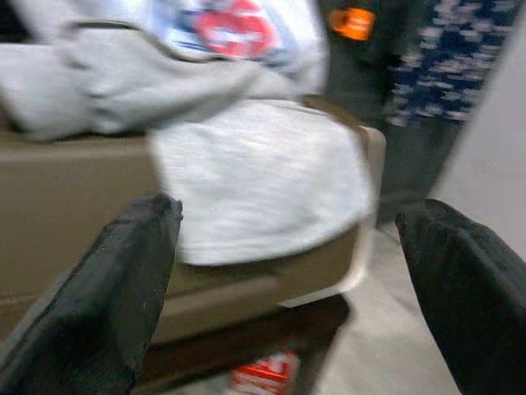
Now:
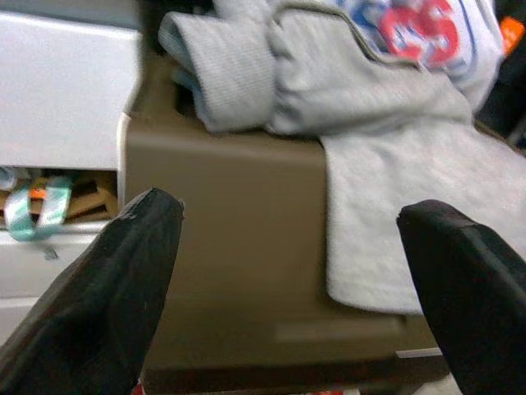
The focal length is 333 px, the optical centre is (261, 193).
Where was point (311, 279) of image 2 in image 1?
hidden
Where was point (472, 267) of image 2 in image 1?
on the gripper
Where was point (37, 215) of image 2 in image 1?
out of view
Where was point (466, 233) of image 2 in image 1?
on the gripper
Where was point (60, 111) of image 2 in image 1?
out of view
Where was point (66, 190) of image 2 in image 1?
out of view
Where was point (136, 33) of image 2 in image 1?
out of view
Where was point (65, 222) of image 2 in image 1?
out of view
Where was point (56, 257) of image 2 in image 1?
out of view
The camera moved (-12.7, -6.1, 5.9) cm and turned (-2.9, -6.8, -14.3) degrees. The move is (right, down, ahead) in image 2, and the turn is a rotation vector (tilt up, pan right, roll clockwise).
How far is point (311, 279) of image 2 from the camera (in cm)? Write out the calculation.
Same point in image 1: hidden, so can't triangulate
Depth by eye ≈ 26.0 cm
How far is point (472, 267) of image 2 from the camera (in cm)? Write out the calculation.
Same point in image 1: it moves with the camera, so can't triangulate
Depth by eye ≈ 6.8 cm
